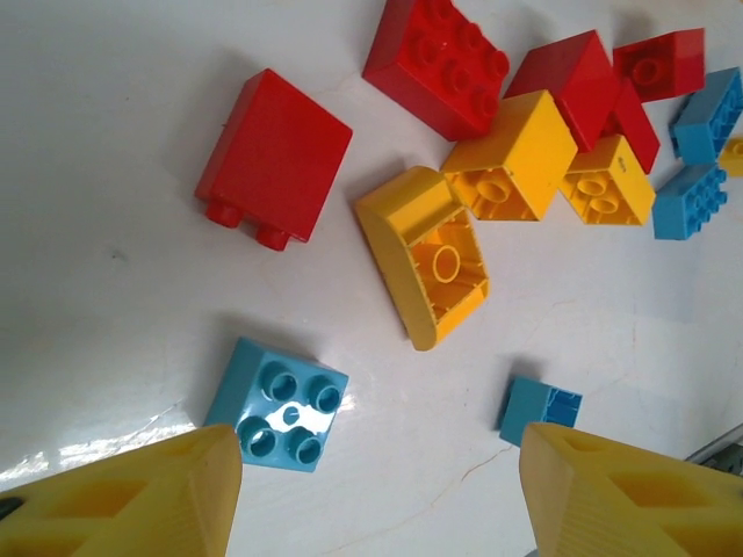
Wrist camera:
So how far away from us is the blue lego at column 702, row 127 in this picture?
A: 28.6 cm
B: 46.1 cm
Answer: A: 28.6 cm
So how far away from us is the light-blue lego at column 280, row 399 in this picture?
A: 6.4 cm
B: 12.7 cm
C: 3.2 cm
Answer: B: 12.7 cm
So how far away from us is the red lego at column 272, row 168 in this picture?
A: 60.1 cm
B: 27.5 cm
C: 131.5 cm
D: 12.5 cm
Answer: D: 12.5 cm
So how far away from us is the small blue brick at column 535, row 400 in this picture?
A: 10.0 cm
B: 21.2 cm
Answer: B: 21.2 cm
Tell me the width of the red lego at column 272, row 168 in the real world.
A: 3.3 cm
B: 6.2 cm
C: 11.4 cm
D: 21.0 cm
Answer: A: 3.3 cm
